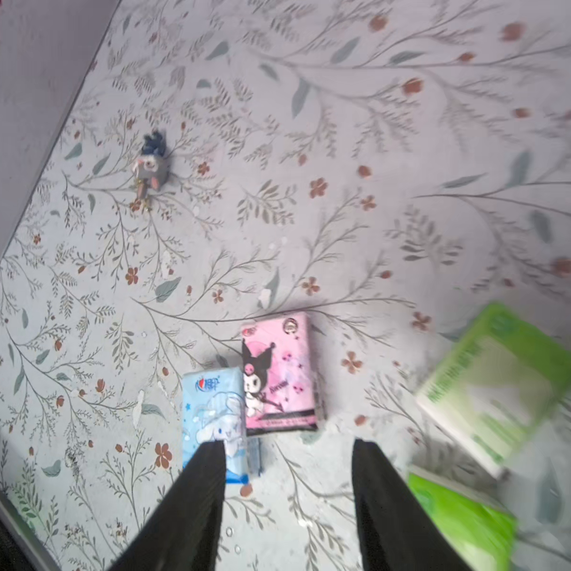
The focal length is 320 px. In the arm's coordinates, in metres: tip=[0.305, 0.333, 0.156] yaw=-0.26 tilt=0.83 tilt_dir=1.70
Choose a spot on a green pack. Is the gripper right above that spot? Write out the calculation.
Green pack: pixel (473, 522)
Spot straight below the gripper: (366, 417)
Offset right in the picture ≈ 0.056 m
Offset up in the picture ≈ -0.042 m
Picture right, in the arm's axes = (cos(yaw), sin(yaw)) = (cos(-0.26), sin(-0.26)) = (0.966, -0.257)
Picture up, in the arm's axes = (-sin(yaw), cos(yaw)) = (0.257, 0.966)
Move = offset right * picture right + offset up * picture up = 0.056 * (0.966, -0.257) + (-0.042) * (0.257, 0.966) = (0.043, -0.055) m
Target = tip + move = (0.305, 0.333) + (0.043, -0.055) = (0.348, 0.278) m
Length of the move = sqrt(0.043^2 + (-0.055)^2) = 0.070 m
Lined up (within 0.02 m)? 0.070 >= 0.02, so no
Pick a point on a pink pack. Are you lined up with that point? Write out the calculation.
Pink pack: pixel (277, 349)
Spot straight below the gripper: (366, 417)
Offset right in the picture ≈ -0.054 m
Offset up in the picture ≈ 0.042 m
Picture right, in the arm's axes = (cos(yaw), sin(yaw)) = (cos(-0.26), sin(-0.26)) = (0.966, -0.257)
Picture up, in the arm's axes = (-sin(yaw), cos(yaw)) = (0.257, 0.966)
Move = offset right * picture right + offset up * picture up = -0.054 * (0.966, -0.257) + 0.042 * (0.257, 0.966) = (-0.041, 0.054) m
Target = tip + move = (0.305, 0.333) + (-0.041, 0.054) = (0.264, 0.387) m
Length of the move = sqrt((-0.041)^2 + 0.054^2) = 0.068 m
Lined up (within 0.02 m)? 0.068 >= 0.02, so no
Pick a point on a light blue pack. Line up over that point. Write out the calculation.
Light blue pack: pixel (213, 389)
Spot straight below the gripper: (366, 417)
Offset right in the picture ≈ -0.107 m
Offset up in the picture ≈ 0.016 m
Picture right, in the arm's axes = (cos(yaw), sin(yaw)) = (cos(-0.26), sin(-0.26)) = (0.966, -0.257)
Picture up, in the arm's axes = (-sin(yaw), cos(yaw)) = (0.257, 0.966)
Move = offset right * picture right + offset up * picture up = -0.107 * (0.966, -0.257) + 0.016 * (0.257, 0.966) = (-0.099, 0.043) m
Target = tip + move = (0.305, 0.333) + (-0.099, 0.043) = (0.206, 0.376) m
Length of the move = sqrt((-0.099)^2 + 0.043^2) = 0.108 m
Lined up before the move (within 0.02 m)? 0.108 >= 0.02, so no
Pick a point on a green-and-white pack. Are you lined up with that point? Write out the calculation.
Green-and-white pack: pixel (489, 393)
Spot straight below the gripper: (366, 417)
Offset right in the picture ≈ 0.071 m
Offset up in the picture ≈ 0.017 m
Picture right, in the arm's axes = (cos(yaw), sin(yaw)) = (cos(-0.26), sin(-0.26)) = (0.966, -0.257)
Picture up, in the arm's axes = (-sin(yaw), cos(yaw)) = (0.257, 0.966)
Move = offset right * picture right + offset up * picture up = 0.071 * (0.966, -0.257) + 0.017 * (0.257, 0.966) = (0.073, -0.002) m
Target = tip + move = (0.305, 0.333) + (0.073, -0.002) = (0.378, 0.331) m
Length of the move = sqrt(0.073^2 + (-0.002)^2) = 0.073 m
Lined up (within 0.02 m)? 0.073 >= 0.02, so no
